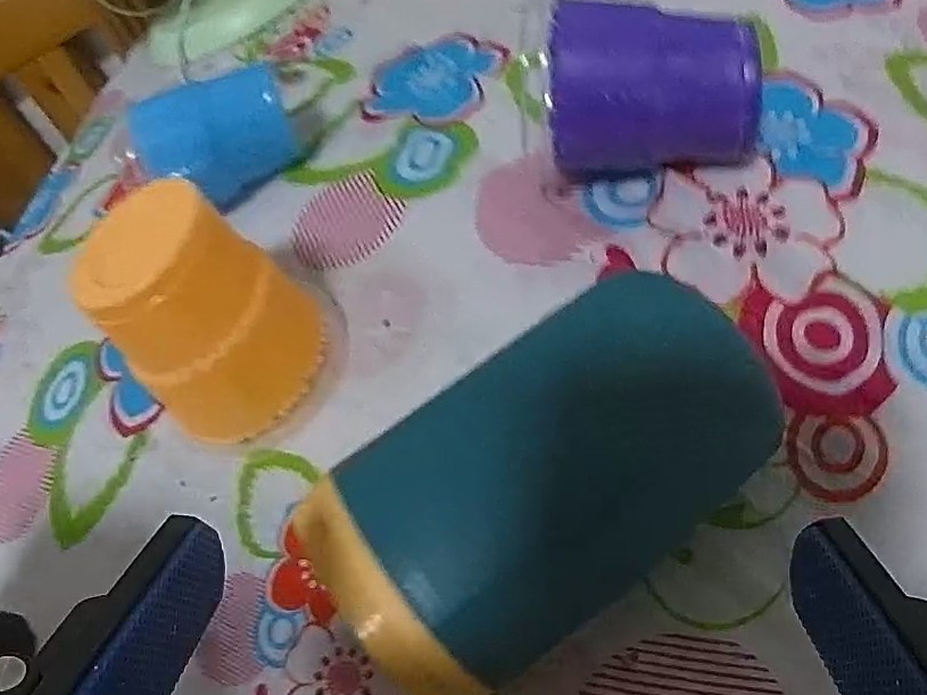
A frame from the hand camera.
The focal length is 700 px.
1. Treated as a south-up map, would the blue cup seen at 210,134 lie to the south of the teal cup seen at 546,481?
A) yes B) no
A
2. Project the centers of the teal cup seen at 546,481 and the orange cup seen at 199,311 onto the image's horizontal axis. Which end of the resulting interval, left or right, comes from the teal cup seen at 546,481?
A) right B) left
A
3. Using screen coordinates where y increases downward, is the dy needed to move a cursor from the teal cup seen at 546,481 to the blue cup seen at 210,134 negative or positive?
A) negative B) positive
A
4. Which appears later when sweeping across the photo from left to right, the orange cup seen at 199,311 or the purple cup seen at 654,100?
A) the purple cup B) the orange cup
A
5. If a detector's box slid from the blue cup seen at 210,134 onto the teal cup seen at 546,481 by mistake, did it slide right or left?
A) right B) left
A
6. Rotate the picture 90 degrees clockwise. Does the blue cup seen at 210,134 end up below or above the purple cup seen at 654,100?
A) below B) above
B
